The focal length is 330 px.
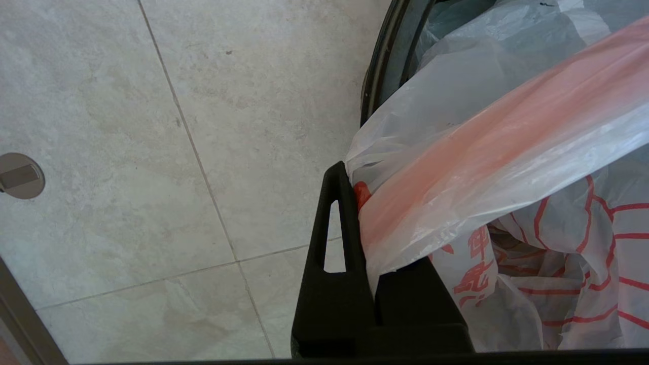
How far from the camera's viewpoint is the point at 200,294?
18.04 inches

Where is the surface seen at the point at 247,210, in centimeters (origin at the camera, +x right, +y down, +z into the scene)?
(-9.7, 2.8, 41.9)

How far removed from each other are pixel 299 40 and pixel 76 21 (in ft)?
0.788

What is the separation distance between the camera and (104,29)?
35.7 centimetres

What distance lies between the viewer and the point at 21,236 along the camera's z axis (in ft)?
1.429

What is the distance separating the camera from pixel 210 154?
398 mm

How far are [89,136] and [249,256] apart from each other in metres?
0.240

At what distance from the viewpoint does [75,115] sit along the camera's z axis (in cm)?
38.5

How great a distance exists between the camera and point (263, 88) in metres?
0.375

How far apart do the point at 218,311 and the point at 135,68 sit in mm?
328

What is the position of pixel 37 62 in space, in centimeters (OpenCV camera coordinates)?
(-31.9, -13.9, 36.8)

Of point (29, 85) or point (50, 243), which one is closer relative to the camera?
point (29, 85)

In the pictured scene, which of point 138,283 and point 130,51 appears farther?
point 138,283

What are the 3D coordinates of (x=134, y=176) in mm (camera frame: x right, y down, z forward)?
(-233, -14, 407)

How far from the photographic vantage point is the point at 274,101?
37.9cm

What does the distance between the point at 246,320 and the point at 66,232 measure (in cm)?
26.3

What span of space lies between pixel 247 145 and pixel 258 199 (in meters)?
0.069

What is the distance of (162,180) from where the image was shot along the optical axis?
1.341 feet

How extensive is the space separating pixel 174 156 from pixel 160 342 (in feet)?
0.947

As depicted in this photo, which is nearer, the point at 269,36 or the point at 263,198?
the point at 269,36

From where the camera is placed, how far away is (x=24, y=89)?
377 mm
